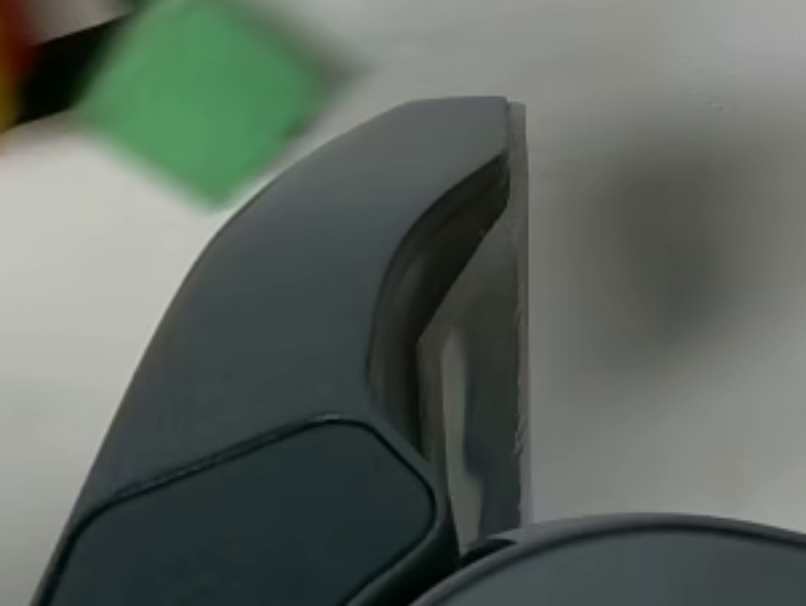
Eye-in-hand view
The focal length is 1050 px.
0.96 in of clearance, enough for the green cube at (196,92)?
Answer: no
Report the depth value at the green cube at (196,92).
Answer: 242 mm
